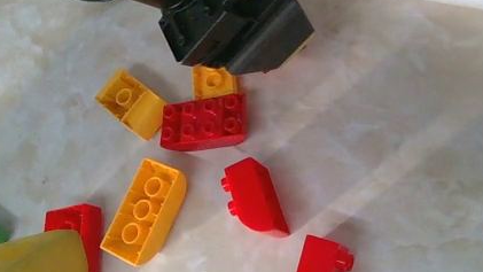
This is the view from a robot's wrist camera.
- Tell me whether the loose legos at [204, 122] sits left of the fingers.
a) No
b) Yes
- b
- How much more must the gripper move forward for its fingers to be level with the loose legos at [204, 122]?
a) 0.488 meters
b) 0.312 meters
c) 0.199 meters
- c
